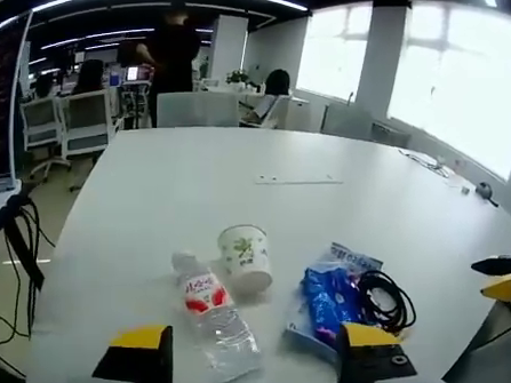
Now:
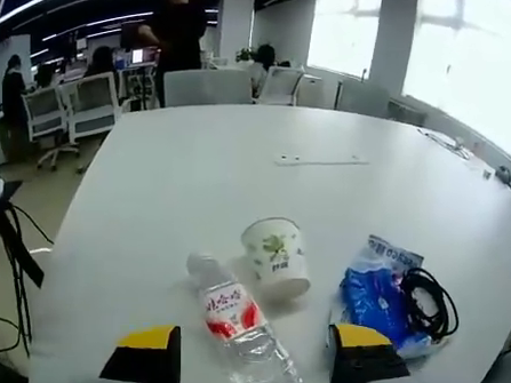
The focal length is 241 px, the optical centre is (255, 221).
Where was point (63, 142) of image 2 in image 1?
[56, 154]
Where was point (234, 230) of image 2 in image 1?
[212, 235]
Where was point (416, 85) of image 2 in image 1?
[401, 107]
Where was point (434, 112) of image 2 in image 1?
[418, 133]
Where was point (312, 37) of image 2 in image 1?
[302, 60]
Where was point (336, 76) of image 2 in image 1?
[323, 99]
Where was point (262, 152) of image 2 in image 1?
[243, 172]
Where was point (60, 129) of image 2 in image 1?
[54, 141]
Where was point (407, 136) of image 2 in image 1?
[386, 157]
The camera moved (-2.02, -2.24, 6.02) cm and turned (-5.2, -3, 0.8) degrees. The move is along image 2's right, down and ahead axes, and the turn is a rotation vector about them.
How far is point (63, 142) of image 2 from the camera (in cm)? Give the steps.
Same point in image 1: (56, 154)
Lens distortion: too large to triangulate
Depth ≈ 215.3 cm
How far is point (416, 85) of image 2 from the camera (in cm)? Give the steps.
Same point in image 1: (401, 107)
Lens distortion: too large to triangulate
Depth ≈ 204.4 cm
